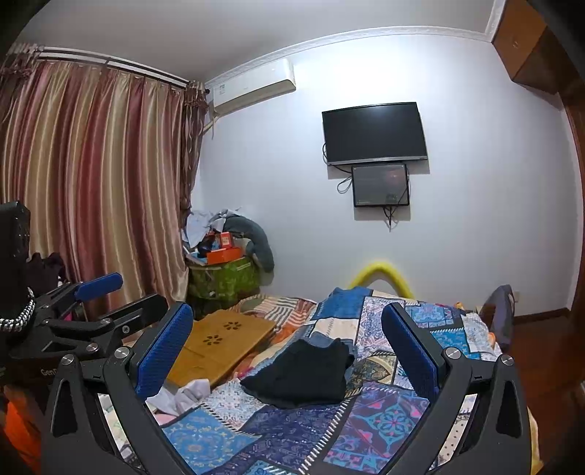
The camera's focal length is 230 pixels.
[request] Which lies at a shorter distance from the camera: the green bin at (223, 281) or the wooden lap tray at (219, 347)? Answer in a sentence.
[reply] The green bin at (223, 281) and the wooden lap tray at (219, 347) differ in depth, and the closer of them is the wooden lap tray.
